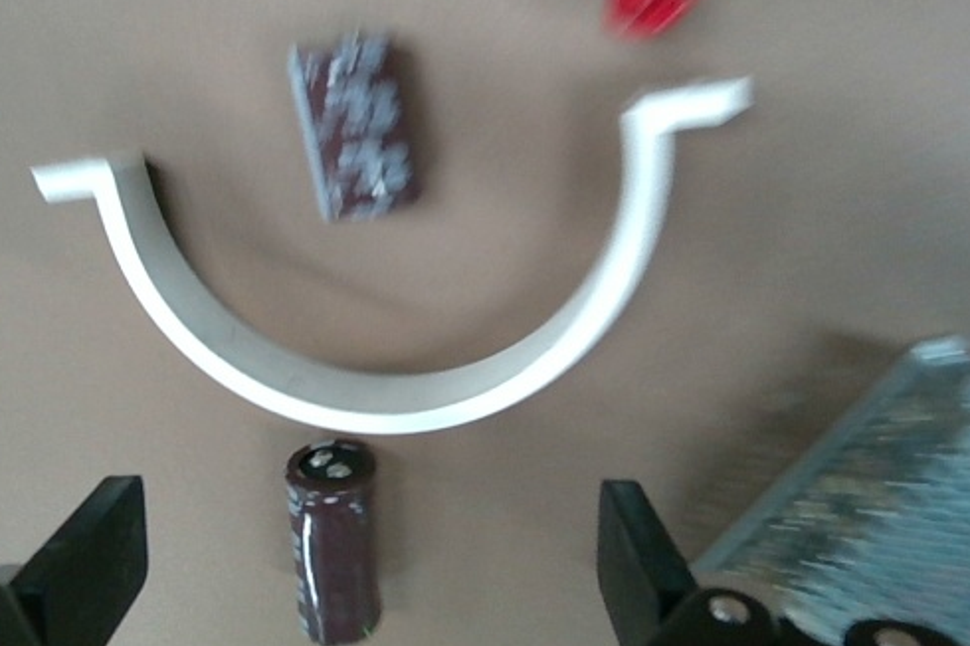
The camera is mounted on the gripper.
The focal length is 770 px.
Measuring x from the photo's centre, increasing to the left, is the dark maroon cylindrical capacitor's horizontal error negative or positive?
(A) positive
(B) negative
Answer: A
Nudging the dark maroon cylindrical capacitor so it sits further from the image's vertical centre line means moving it which way, right or left?
(A) left
(B) right
Answer: A
